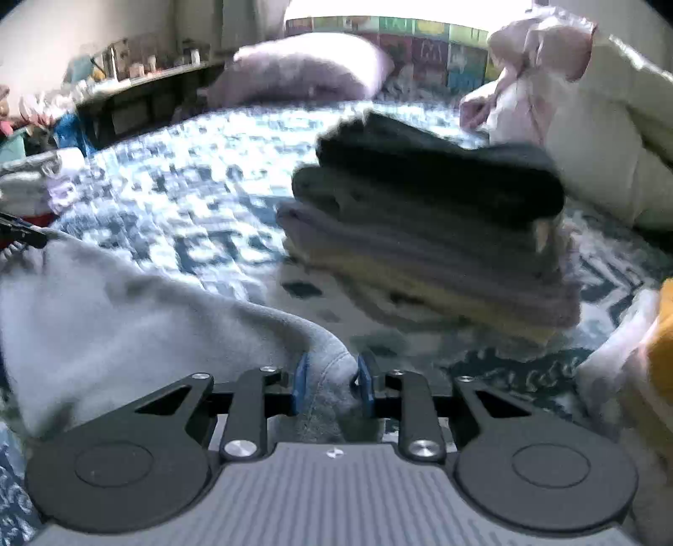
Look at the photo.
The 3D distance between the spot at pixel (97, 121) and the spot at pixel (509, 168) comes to 1.657 m.
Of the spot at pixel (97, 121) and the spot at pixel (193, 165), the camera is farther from the spot at pixel (97, 121).
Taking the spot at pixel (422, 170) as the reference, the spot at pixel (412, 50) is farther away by 0.885 m.
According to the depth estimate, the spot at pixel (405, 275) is 0.249 m from the camera.
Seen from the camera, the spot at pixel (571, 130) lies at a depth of 0.389 m.
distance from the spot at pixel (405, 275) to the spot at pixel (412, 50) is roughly 1.405 m
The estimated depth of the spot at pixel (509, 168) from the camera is 0.188 m.
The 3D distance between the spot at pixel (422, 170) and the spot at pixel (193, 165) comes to 0.473 m.
